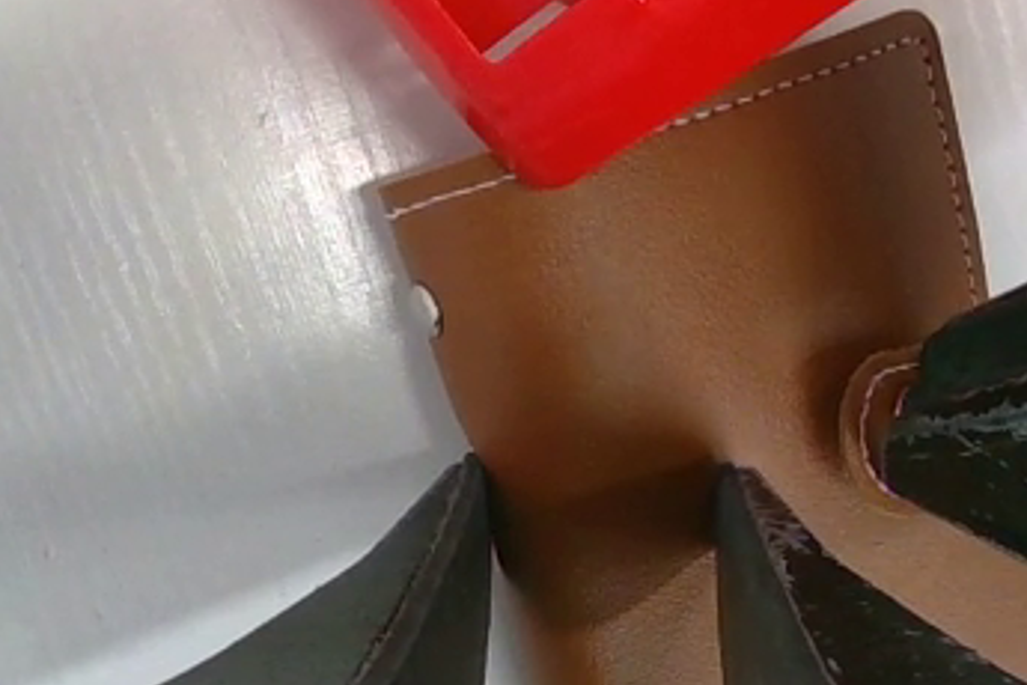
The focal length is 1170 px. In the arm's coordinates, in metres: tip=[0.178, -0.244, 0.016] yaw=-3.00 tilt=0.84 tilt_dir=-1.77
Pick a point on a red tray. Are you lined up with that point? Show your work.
Red tray: pixel (573, 4)
Where the gripper would land if lowered vertically: (604, 492)
Gap right in the image ≈ -0.013 m
Gap up in the image ≈ 0.054 m
Image right, in the arm's axes = (cos(yaw), sin(yaw)) = (cos(-3.00), sin(-3.00)) = (-0.990, -0.141)
Image up, in the arm's axes = (-sin(yaw), cos(yaw)) = (0.141, -0.990)
Move = gap right × image right + gap up × image up = -0.013 × (-0.990, -0.141) + 0.054 × (0.141, -0.990) = (0.020, -0.052) m
Target = tip + move = (0.178, -0.244) + (0.020, -0.052) = (0.198, -0.296) m
Distance to move = √(0.020² + (-0.052)²) = 0.056 m
Lined up (within 0.02 m)? 0.056 ≥ 0.02, so no
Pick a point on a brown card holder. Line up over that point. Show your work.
Brown card holder: pixel (686, 311)
Where the gripper would land if lowered vertically: (604, 492)
Gap right in the image ≈ 0.009 m
Gap up in the image ≈ 0.023 m
Image right, in the arm's axes = (cos(yaw), sin(yaw)) = (cos(-3.00), sin(-3.00)) = (-0.990, -0.141)
Image up, in the arm's axes = (-sin(yaw), cos(yaw)) = (0.141, -0.990)
Move = gap right × image right + gap up × image up = 0.009 × (-0.990, -0.141) + 0.023 × (0.141, -0.990) = (-0.006, -0.024) m
Target = tip + move = (0.178, -0.244) + (-0.006, -0.024) = (0.172, -0.268) m
Distance to move = √((-0.006)² + (-0.024)²) = 0.025 m
Lined up already (within 0.02 m)? 0.025 ≥ 0.02, so no
